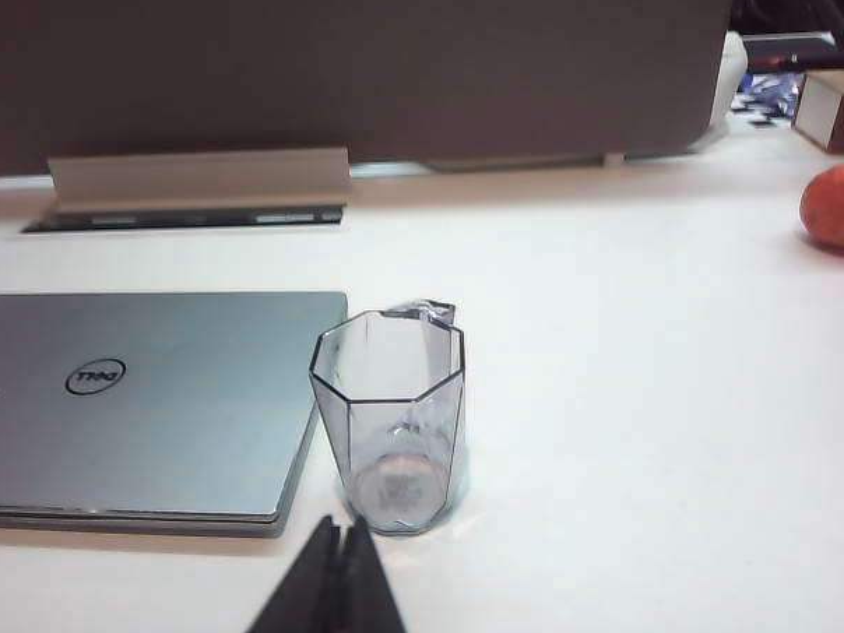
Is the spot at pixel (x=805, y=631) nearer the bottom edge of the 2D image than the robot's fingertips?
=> yes
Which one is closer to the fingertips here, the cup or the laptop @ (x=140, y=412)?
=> the cup
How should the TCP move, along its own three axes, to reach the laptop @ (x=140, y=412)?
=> 169 mm to the left / 202 mm down / 250 mm forward
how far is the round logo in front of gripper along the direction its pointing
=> 288 mm
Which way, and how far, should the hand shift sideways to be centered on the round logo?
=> 217 mm to the left
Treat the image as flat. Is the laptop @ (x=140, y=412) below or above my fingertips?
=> above
